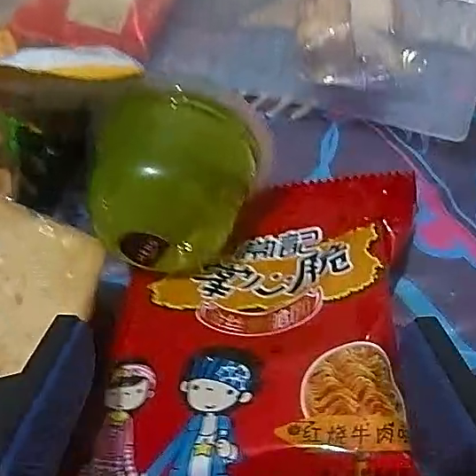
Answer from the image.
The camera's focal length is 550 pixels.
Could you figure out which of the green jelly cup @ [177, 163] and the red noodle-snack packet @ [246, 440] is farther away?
the green jelly cup
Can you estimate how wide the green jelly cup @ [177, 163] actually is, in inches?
1.7 inches
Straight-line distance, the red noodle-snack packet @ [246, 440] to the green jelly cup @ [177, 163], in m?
0.071 metres
